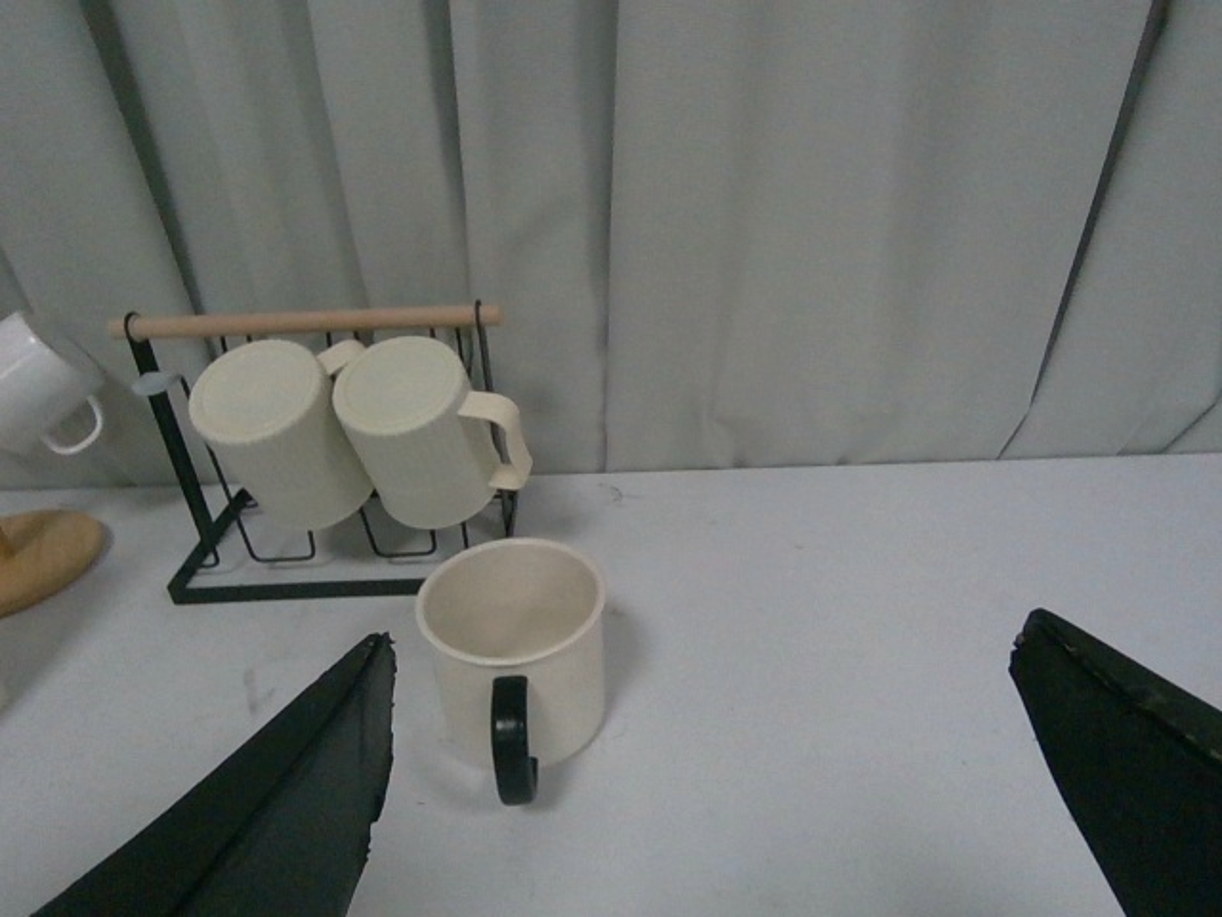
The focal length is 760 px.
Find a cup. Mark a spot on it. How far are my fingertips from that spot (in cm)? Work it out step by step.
Where the fingertips would meet: pixel (671, 638), depth ~ 10.0 cm
Cup: pixel (510, 610), depth ~ 43.7 cm
Ahead = object depth - fingertip depth = 43.7 - 10.0 = 33.7 cm
Right of the fingertips ~ -6.6 cm
Down from the fingertips ~ 5.9 cm
Distance = sqrt(ahead**2 + right**2 + down**2) = sqrt(33.7**2 + (-6.6)**2 + 5.9**2) = 34.8 cm
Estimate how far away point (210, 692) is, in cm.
43.9
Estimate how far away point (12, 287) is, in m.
0.517
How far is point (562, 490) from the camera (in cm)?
61.7
